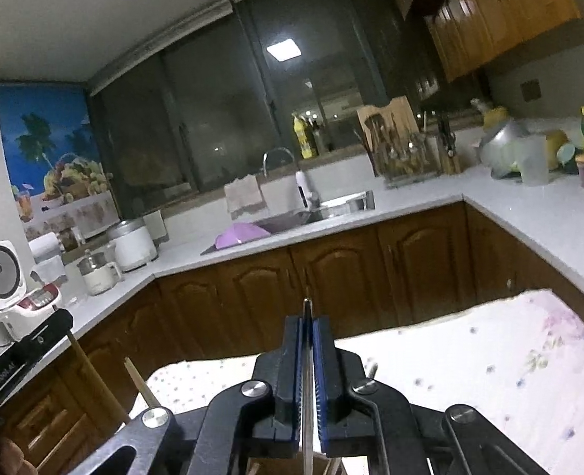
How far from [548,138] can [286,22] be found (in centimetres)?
158.2

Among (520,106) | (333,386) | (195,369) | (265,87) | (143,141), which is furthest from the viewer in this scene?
(143,141)

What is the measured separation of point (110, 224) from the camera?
6.798 ft

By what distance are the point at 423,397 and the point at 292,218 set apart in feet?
4.228

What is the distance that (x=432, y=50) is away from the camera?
1500mm

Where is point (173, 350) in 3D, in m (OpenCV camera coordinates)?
(-0.591, 0.559, 1.446)

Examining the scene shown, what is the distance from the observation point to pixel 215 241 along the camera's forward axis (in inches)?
61.78

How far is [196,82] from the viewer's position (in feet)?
6.179

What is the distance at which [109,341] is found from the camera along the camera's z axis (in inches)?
43.23

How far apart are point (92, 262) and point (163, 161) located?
0.964 meters

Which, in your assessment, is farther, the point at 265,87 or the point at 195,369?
the point at 265,87

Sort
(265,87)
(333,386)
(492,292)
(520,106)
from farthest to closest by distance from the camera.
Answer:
(265,87), (520,106), (492,292), (333,386)

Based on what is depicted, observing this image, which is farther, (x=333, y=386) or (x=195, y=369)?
(x=195, y=369)

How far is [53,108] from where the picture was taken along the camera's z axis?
1639 millimetres

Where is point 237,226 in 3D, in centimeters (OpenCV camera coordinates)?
(-27.7, -5.5, 160.7)

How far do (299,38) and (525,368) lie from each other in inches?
76.79

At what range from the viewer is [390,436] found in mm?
55

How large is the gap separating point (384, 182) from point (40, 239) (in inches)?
75.22

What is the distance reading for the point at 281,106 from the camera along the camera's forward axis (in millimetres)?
1802

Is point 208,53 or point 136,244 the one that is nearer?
point 136,244

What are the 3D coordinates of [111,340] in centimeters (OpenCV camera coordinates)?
(-73.9, 41.5, 111.2)

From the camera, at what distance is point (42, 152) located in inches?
60.68

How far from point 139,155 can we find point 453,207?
6.728 feet
